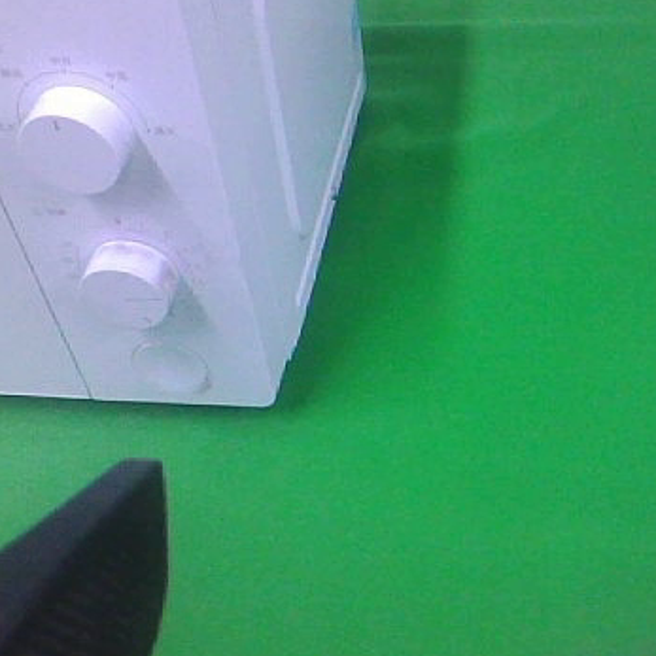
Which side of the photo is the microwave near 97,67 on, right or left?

Left

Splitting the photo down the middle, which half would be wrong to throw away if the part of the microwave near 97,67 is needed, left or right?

Left

